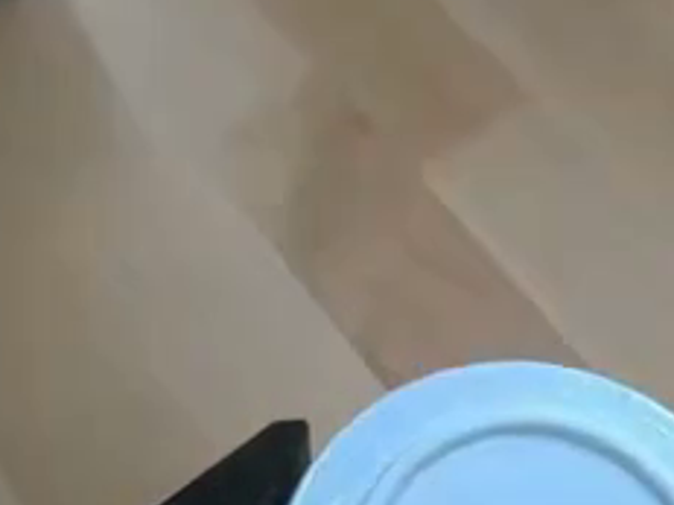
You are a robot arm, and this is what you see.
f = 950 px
I want to know how far the spot at <582, 36> is from the spot at <264, 468>. [millimeters] A rough figure will do.
About 253 mm.

Of the spot at <363, 124> and the spot at <264, 468>, which has the smaller depth?
The spot at <264, 468>.

the spot at <468, 83> further than 800 mm from cam
Yes or no?
No.

If you stretched a string from the spot at <363, 124> straight to the spot at <468, 83>, how long would it be in millimeters? A rough figure will do.
About 36 mm.

So is the spot at <348, 453> further from the camera than 39 mm, would you say? Yes or no?
Yes.

